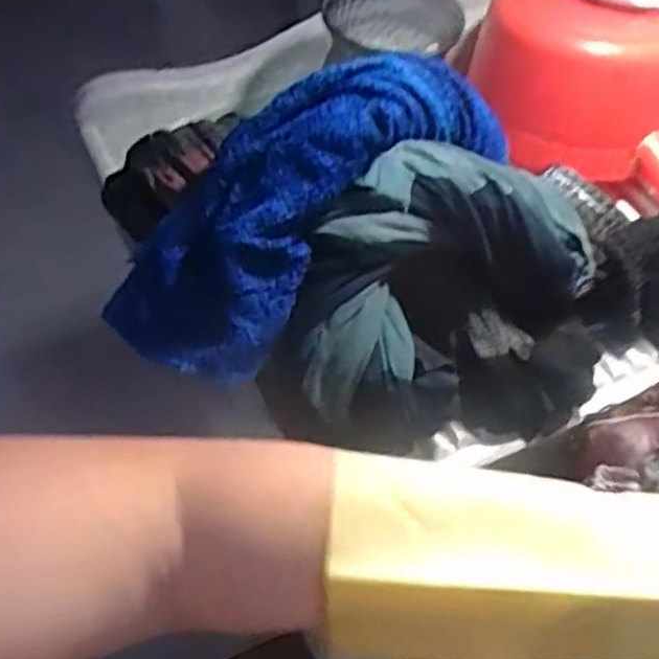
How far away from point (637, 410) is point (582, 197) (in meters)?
0.18

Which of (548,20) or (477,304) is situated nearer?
(477,304)

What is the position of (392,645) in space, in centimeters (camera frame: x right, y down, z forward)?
(2.6, 13.1, 29.8)

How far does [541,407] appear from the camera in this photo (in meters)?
0.47

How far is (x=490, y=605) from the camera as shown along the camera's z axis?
27.3cm

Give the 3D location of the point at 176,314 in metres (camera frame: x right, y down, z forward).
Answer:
(-0.076, -0.007, 0.384)

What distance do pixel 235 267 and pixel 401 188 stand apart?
101 mm

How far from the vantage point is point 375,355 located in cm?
40.0

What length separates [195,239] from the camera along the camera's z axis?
0.38 meters

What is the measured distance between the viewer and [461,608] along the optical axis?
0.28 meters

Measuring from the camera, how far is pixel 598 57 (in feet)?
1.69

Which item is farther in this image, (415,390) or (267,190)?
(415,390)

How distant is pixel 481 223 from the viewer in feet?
1.37

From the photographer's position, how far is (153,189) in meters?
0.44

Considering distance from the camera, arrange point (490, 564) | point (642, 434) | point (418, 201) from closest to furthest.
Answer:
point (490, 564) → point (418, 201) → point (642, 434)

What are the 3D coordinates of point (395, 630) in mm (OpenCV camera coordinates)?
(27, 121, 289)

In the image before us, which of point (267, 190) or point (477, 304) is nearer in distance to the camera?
point (267, 190)

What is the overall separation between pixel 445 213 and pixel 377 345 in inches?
3.24

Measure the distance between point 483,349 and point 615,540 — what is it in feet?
0.60

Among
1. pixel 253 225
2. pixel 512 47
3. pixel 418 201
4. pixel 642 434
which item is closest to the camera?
pixel 253 225

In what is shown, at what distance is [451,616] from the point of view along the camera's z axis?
279 mm

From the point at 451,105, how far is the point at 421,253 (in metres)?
0.09

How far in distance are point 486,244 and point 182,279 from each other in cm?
16.9
